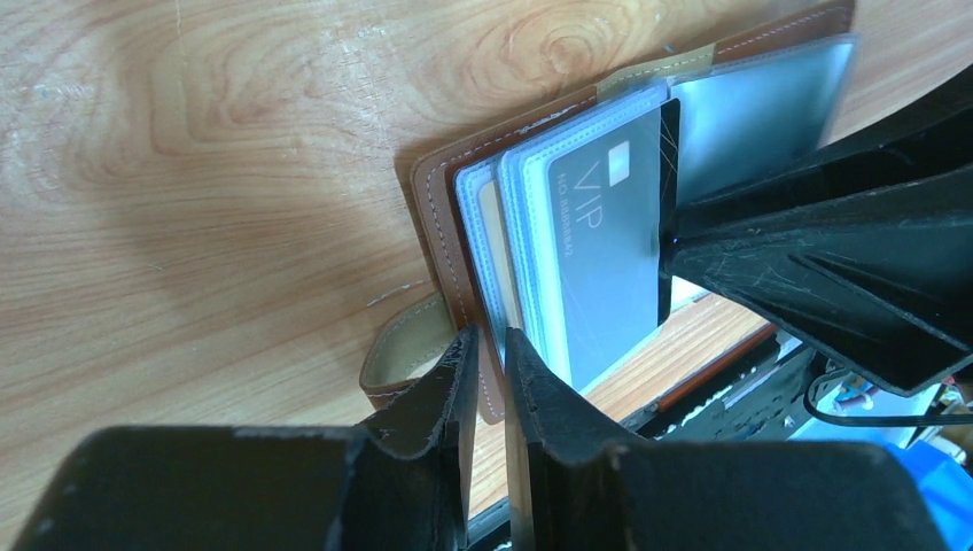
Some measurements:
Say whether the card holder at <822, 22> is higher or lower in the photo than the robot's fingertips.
higher
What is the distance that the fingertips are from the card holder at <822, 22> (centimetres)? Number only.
15.2
